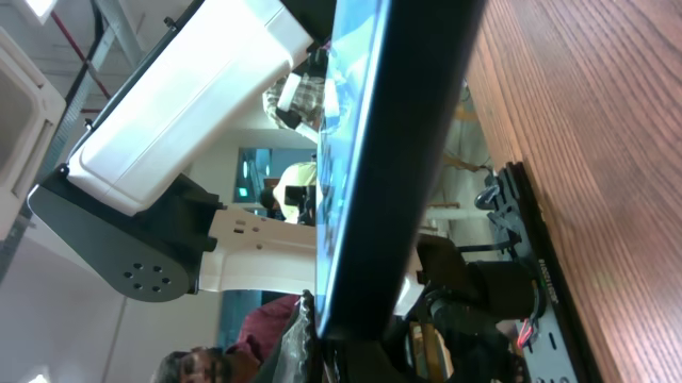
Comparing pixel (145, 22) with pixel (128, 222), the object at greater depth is pixel (145, 22).
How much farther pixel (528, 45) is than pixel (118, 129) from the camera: 21.1 cm.
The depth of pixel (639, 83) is 28.1 cm.
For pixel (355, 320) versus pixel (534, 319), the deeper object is pixel (534, 319).
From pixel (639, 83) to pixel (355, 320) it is 34.3 cm.
